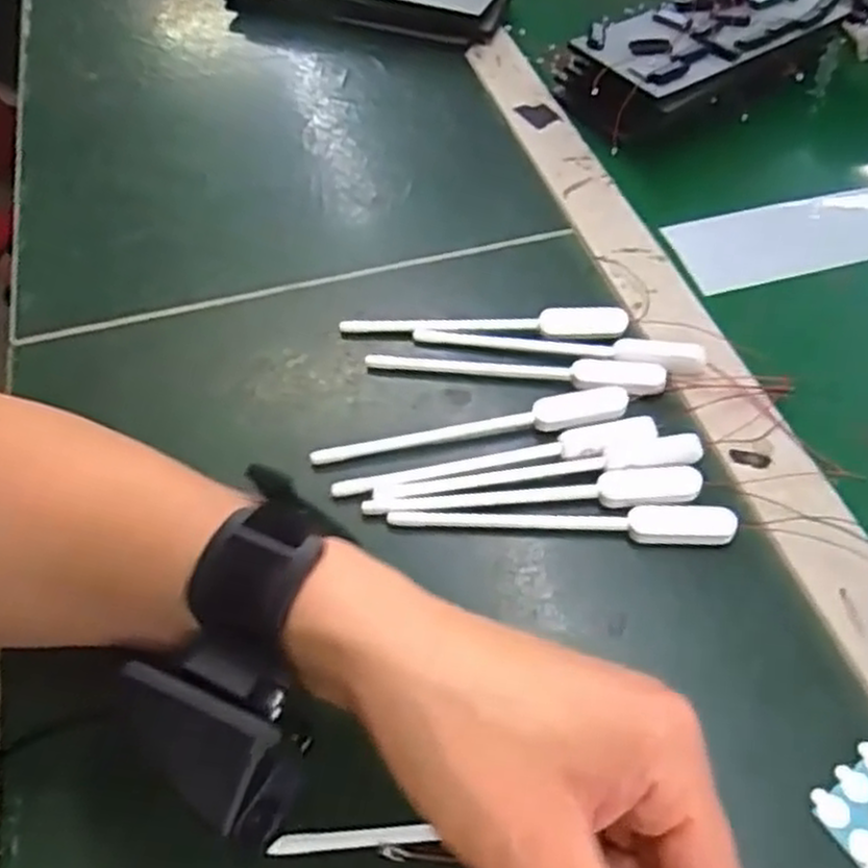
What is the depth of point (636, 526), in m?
0.343
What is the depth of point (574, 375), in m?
0.398
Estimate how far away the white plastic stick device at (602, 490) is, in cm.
35.3
